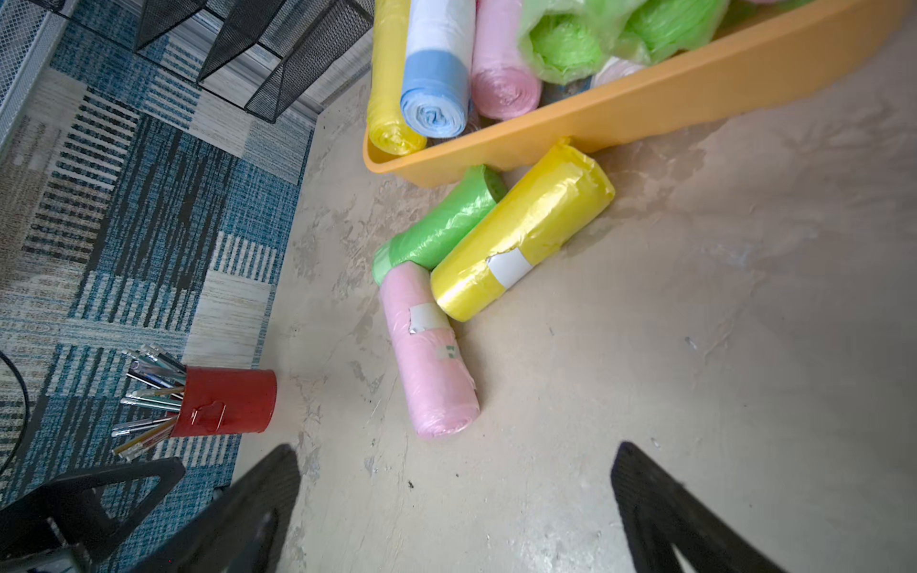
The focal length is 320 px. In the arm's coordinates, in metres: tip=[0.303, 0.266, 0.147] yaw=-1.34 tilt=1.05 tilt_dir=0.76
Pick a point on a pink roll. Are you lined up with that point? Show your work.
Pink roll: at (444, 408)
Spot straight below the gripper: (607, 447)
Offset right in the image ~ -0.089 m
Offset up in the image ~ 0.021 m
Image right, in the arm's axes = (cos(yaw), sin(yaw)) = (cos(-1.34), sin(-1.34)) = (0.229, -0.973)
Image up, in the arm's axes = (-sin(yaw), cos(yaw)) = (0.973, 0.229)
Move = offset right * image right + offset up * image up = -0.089 * (0.229, -0.973) + 0.021 * (0.973, 0.229) = (0.000, 0.091) m
New position = tip + move = (0.303, 0.266) + (0.000, 0.091) = (0.303, 0.357) m
Length of the move = sqrt(0.000**2 + 0.091**2) = 0.091 m
Lined up (within 0.02 m)? 0.091 >= 0.02, so no
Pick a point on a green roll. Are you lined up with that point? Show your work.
Green roll: at (428, 241)
Spot straight below the gripper: (607, 447)
Offset right in the image ~ -0.113 m
Offset up in the image ~ 0.151 m
Image right, in the arm's axes = (cos(yaw), sin(yaw)) = (cos(-1.34), sin(-1.34)) = (0.229, -0.973)
Image up, in the arm's axes = (-sin(yaw), cos(yaw)) = (0.973, 0.229)
Move = offset right * image right + offset up * image up = -0.113 * (0.229, -0.973) + 0.151 * (0.973, 0.229) = (0.121, 0.145) m
New position = tip + move = (0.303, 0.266) + (0.121, 0.145) = (0.424, 0.411) m
Length of the move = sqrt(0.121**2 + 0.145**2) = 0.189 m
Lined up (within 0.02 m)? 0.189 >= 0.02, so no
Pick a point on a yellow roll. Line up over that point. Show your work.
Yellow roll: at (565, 192)
Spot straight below the gripper: (607, 447)
Offset right in the image ~ 0.014 m (measured parallel to the ground, though from here the point appears left of the landing spot)
Offset up in the image ~ 0.133 m
Image right, in the arm's axes = (cos(yaw), sin(yaw)) = (cos(-1.34), sin(-1.34)) = (0.229, -0.973)
Image up, in the arm's axes = (-sin(yaw), cos(yaw)) = (0.973, 0.229)
Move = offset right * image right + offset up * image up = 0.014 * (0.229, -0.973) + 0.133 * (0.973, 0.229) = (0.133, 0.017) m
New position = tip + move = (0.303, 0.266) + (0.133, 0.017) = (0.436, 0.283) m
Length of the move = sqrt(0.133**2 + 0.017**2) = 0.134 m
Lined up already (within 0.02 m)? 0.134 >= 0.02, so no
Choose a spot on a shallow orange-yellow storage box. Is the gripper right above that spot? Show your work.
Shallow orange-yellow storage box: at (784, 54)
Spot straight below the gripper: (607, 447)
Offset right in the image ~ 0.111 m
Offset up in the image ~ 0.139 m
Image right, in the arm's axes = (cos(yaw), sin(yaw)) = (cos(-1.34), sin(-1.34)) = (0.229, -0.973)
Image up, in the arm's axes = (-sin(yaw), cos(yaw)) = (0.973, 0.229)
Move = offset right * image right + offset up * image up = 0.111 * (0.229, -0.973) + 0.139 * (0.973, 0.229) = (0.161, -0.076) m
New position = tip + move = (0.303, 0.266) + (0.161, -0.076) = (0.464, 0.190) m
Length of the move = sqrt(0.161**2 + (-0.076)**2) = 0.178 m
Lined up (within 0.02 m)? 0.178 >= 0.02, so no
